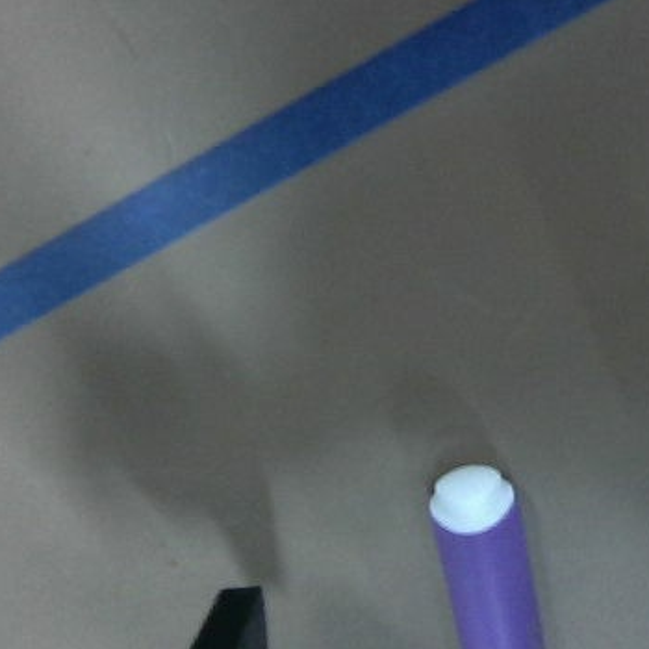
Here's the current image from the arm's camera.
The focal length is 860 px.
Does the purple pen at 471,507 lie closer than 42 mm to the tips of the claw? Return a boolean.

true

